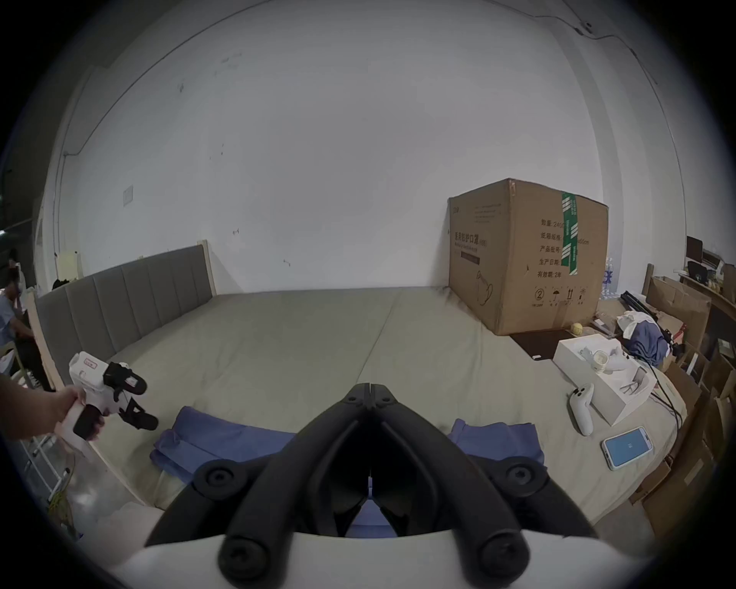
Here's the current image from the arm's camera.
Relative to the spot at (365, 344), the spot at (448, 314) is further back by 0.183 metres.
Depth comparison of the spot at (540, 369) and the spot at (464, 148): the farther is the spot at (464, 148).
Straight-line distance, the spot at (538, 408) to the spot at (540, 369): 0.154 metres.
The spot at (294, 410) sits 0.381 metres from the camera.
